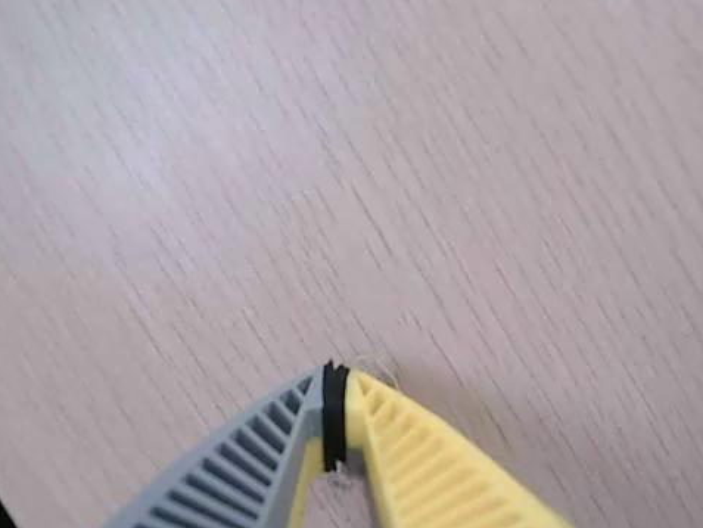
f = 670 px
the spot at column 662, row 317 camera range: 127 mm
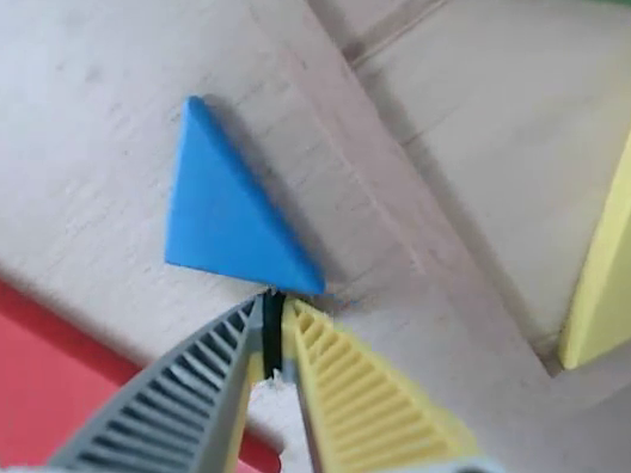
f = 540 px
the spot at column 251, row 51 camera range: 107 mm
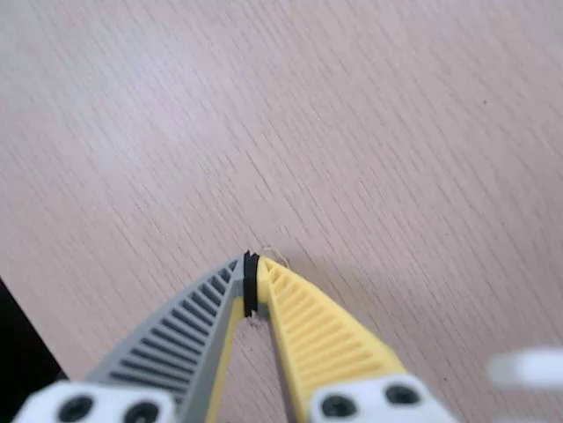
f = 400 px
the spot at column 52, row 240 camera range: 146 mm
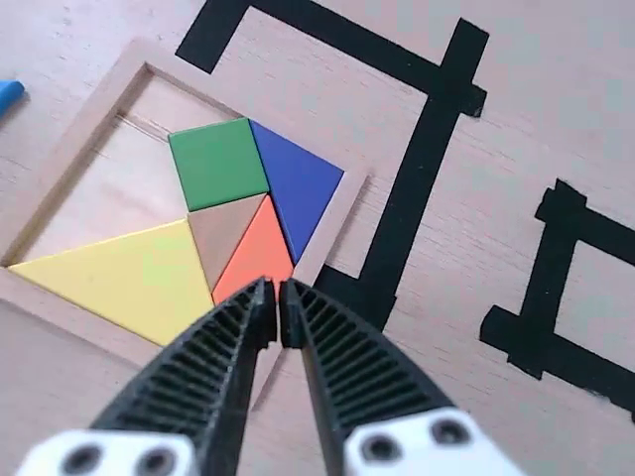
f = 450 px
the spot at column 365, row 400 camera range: 86 mm
